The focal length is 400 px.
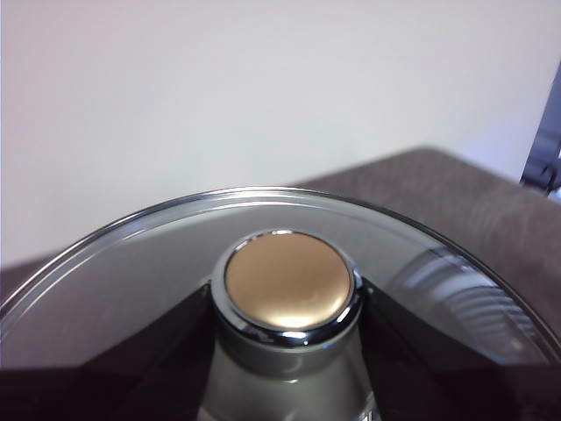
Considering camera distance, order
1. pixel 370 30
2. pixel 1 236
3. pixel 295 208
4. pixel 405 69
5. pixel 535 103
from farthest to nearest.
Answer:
pixel 535 103 → pixel 405 69 → pixel 370 30 → pixel 1 236 → pixel 295 208

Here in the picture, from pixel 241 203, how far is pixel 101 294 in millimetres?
74

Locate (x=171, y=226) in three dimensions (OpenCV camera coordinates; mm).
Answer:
(-55, 8, 190)

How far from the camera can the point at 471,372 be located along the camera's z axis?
0.066m

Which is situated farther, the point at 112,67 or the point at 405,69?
the point at 405,69

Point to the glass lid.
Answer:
[132, 262]

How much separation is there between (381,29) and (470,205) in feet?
1.460

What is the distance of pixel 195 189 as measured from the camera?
855 millimetres

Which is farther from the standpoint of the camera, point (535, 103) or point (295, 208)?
point (535, 103)

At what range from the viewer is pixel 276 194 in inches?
7.87

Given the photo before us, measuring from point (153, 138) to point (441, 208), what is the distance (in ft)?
2.062

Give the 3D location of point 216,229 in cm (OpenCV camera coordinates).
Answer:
(-3.4, 0.9, 19.1)

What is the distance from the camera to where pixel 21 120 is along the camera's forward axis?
0.628 m

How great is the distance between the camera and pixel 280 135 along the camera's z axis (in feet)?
2.951

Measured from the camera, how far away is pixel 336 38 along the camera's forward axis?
84.7 cm

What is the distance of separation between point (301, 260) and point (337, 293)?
1.5cm

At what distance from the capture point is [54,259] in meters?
0.170

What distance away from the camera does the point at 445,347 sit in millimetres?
86
